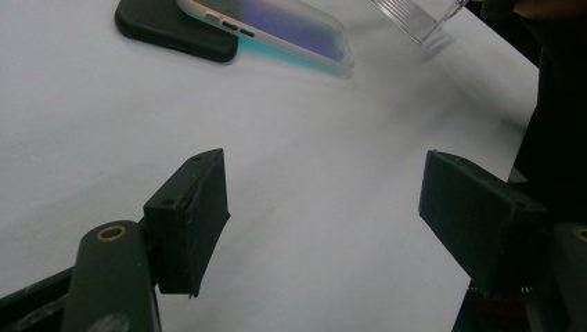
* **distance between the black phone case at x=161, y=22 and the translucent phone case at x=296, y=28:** 11.2 centimeters.
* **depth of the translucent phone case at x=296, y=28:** 25.7 centimeters.
